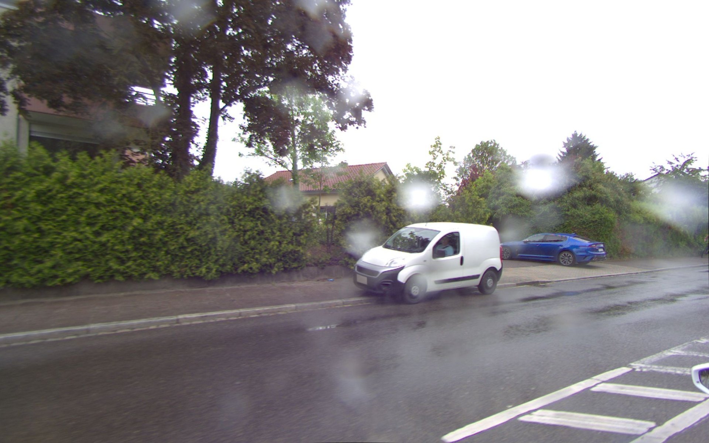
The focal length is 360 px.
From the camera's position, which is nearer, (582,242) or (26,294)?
(26,294)

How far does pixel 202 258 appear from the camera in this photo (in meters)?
8.62

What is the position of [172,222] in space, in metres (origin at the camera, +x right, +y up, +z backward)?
(-4.20, 0.03, -8.26)

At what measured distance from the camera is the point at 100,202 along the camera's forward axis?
759 cm

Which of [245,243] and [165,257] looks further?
[245,243]

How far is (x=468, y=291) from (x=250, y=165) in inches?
251

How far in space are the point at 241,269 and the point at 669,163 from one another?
188 ft

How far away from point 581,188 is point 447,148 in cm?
843

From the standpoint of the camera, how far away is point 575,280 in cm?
1148

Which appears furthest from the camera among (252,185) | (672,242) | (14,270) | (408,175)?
(672,242)

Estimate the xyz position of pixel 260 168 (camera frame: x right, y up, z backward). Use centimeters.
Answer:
(-254, 140, -950)

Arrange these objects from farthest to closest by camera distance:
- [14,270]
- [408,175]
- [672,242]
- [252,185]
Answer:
[672,242], [408,175], [252,185], [14,270]

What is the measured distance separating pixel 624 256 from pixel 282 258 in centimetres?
1869

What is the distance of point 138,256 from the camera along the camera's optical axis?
8070mm

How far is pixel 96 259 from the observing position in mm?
7650

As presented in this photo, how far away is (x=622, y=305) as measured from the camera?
1940 centimetres

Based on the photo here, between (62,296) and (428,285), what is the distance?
7.55 meters

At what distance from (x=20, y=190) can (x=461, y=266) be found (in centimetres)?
915

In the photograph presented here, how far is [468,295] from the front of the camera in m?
8.74

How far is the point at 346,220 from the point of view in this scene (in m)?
10.6

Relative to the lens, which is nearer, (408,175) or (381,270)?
(381,270)

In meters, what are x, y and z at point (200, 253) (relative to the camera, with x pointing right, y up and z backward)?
(-3.71, -0.66, -8.60)

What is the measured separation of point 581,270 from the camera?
45.1 feet
